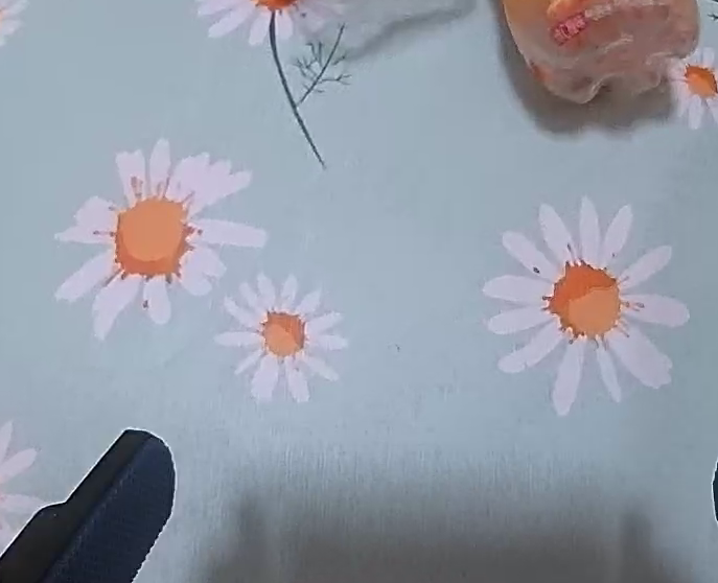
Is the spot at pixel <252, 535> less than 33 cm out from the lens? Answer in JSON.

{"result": true}

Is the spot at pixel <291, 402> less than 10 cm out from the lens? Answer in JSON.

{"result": false}

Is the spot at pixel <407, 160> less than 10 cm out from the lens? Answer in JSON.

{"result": false}

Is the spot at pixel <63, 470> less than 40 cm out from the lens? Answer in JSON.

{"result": true}

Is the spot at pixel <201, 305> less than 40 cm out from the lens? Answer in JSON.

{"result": true}

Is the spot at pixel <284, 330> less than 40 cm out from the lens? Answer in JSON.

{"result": true}

